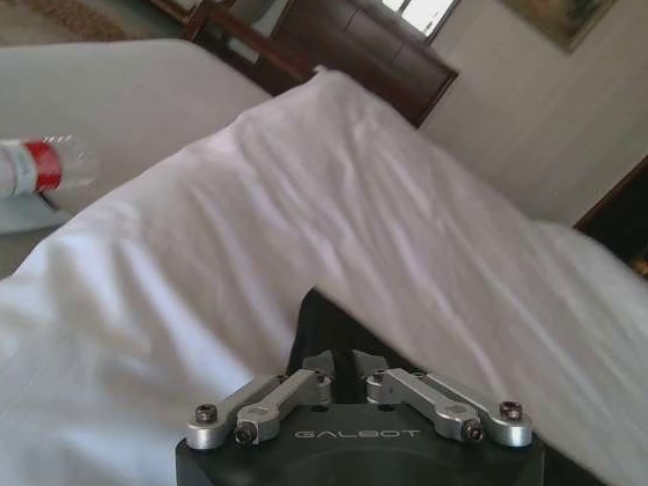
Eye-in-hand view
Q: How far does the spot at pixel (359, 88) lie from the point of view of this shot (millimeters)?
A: About 1601 mm.
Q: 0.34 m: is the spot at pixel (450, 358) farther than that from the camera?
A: Yes.
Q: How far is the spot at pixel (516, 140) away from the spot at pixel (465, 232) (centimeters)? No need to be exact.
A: About 295 cm.
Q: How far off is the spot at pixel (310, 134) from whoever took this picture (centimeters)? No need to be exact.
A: About 84 cm.
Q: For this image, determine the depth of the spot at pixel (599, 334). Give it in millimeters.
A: About 931 mm.
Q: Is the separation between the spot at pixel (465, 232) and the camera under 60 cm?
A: No.
